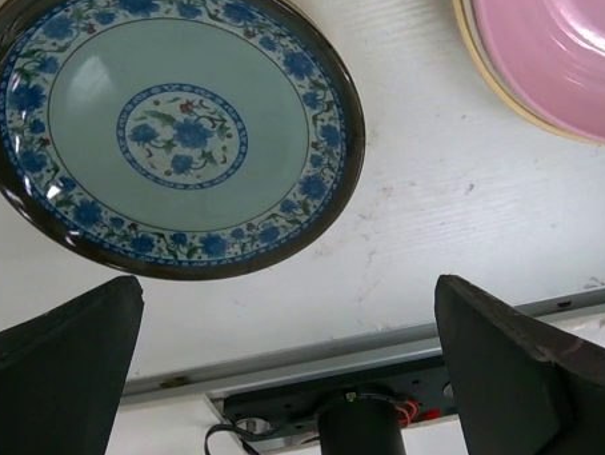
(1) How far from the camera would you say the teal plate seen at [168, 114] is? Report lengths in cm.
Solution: Roughly 20.9 centimeters from the viewpoint.
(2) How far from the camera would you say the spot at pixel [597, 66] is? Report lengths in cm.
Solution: Roughly 20.6 centimeters from the viewpoint.
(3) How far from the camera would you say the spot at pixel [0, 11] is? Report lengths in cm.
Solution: Roughly 16.6 centimeters from the viewpoint.
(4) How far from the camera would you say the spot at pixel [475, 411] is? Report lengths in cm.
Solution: Roughly 11.3 centimeters from the viewpoint.
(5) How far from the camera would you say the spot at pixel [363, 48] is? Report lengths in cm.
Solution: Roughly 20.6 centimeters from the viewpoint.
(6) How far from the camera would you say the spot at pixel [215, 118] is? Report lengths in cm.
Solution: Roughly 21.2 centimeters from the viewpoint.
